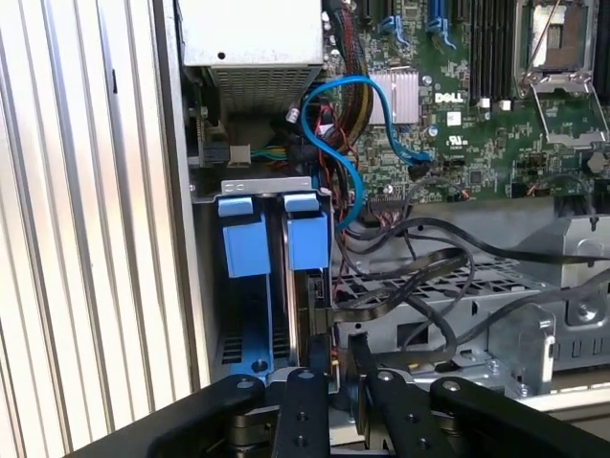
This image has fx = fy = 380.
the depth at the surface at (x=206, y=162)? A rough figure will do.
About 19 centimetres.
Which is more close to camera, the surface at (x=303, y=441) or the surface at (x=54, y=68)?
The surface at (x=303, y=441).
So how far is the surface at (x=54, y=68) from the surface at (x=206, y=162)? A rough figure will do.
About 20 centimetres.
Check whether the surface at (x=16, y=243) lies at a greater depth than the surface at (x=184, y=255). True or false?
True.
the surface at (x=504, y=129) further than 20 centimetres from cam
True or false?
True.
